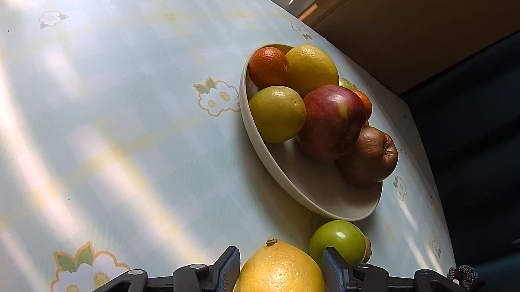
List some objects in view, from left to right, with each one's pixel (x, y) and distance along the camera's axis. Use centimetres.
brown round fruit: [268, 66]; 21.3 cm
green fruit: [278, 113]; 20.6 cm
yellow lemon: [311, 68]; 25.1 cm
white bowl: [319, 187]; 26.4 cm
green fruit: [349, 241]; 20.5 cm
brown round fruit: [373, 157]; 26.2 cm

